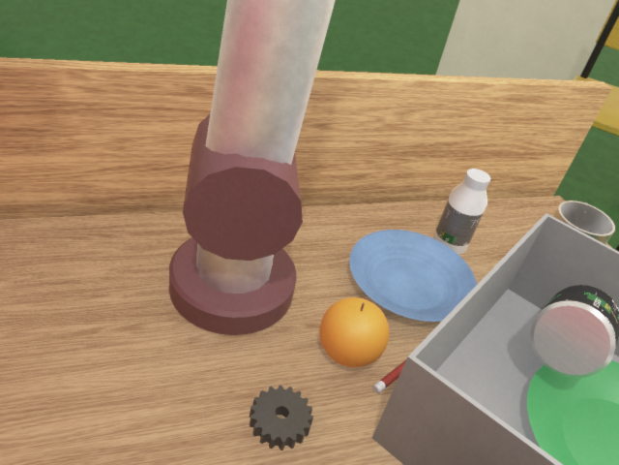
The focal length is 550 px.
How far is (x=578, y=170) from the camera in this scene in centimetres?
256.3

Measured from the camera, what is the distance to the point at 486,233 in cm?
78.9

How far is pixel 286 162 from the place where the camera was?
0.493m

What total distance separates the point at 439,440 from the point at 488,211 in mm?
465

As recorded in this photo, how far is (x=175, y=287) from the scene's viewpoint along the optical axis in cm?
56.8

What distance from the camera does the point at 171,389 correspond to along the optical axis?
20.20 inches

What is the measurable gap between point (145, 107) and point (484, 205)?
16.80 inches

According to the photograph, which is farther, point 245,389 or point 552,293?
point 552,293

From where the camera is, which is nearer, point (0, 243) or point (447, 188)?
point (0, 243)

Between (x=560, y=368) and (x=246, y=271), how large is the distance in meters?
0.318

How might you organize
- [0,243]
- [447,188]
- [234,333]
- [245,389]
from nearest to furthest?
1. [245,389]
2. [234,333]
3. [0,243]
4. [447,188]

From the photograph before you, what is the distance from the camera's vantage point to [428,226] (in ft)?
2.560

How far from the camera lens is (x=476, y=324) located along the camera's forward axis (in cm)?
63.4

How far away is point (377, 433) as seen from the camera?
50.0 centimetres

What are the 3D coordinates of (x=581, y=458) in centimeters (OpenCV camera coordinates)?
(25.6, 21.3, 52.1)

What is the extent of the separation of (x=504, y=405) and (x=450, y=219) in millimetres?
248

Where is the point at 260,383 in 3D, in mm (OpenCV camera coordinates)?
(-47, 145, 535)
